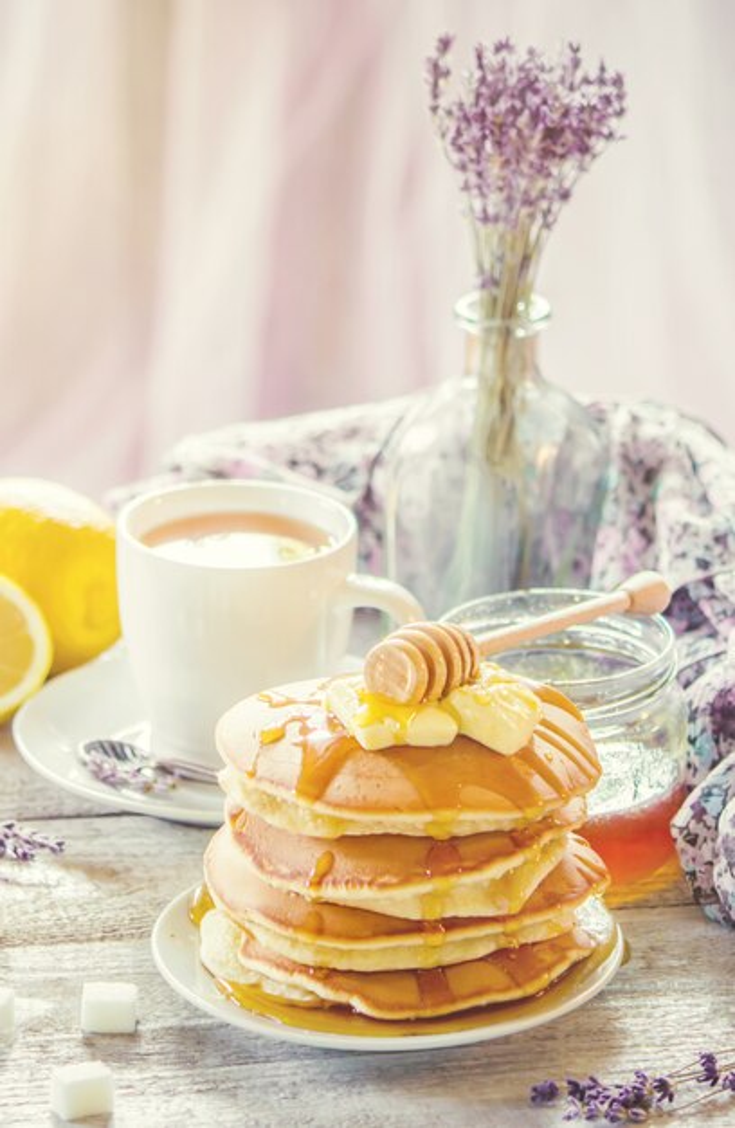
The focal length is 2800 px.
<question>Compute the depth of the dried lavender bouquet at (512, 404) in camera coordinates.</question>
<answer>117.4 cm.</answer>
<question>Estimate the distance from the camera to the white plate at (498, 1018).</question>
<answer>90.4 cm.</answer>
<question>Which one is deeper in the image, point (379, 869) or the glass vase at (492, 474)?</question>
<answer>The glass vase at (492, 474).</answer>
